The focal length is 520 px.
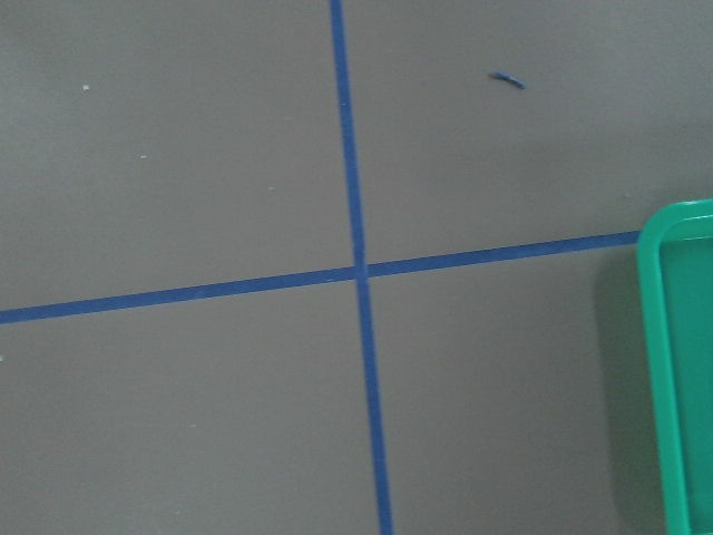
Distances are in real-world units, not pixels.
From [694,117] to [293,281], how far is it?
13.12 inches

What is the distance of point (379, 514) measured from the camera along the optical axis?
38.2cm

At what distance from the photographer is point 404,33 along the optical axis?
406 millimetres

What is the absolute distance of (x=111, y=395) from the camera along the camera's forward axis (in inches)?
15.40

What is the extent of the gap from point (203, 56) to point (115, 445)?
0.307m

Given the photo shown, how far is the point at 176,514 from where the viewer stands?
1.261 feet

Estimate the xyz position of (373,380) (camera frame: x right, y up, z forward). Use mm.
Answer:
(13, -83, 389)

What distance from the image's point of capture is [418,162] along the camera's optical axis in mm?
399

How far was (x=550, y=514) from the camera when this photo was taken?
37.9cm

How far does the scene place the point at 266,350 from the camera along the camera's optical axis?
391mm

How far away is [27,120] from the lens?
40.6 centimetres

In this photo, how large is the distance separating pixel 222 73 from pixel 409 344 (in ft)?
0.843

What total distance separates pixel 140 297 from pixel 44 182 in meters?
0.119

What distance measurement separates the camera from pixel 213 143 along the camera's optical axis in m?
0.403

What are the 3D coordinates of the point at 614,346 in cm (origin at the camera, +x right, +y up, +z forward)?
(19.2, -5.7, 38.5)

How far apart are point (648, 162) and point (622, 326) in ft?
0.417

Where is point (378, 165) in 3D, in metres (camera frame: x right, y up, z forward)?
(0.017, 0.080, 0.399)

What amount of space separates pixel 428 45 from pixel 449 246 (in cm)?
16.0
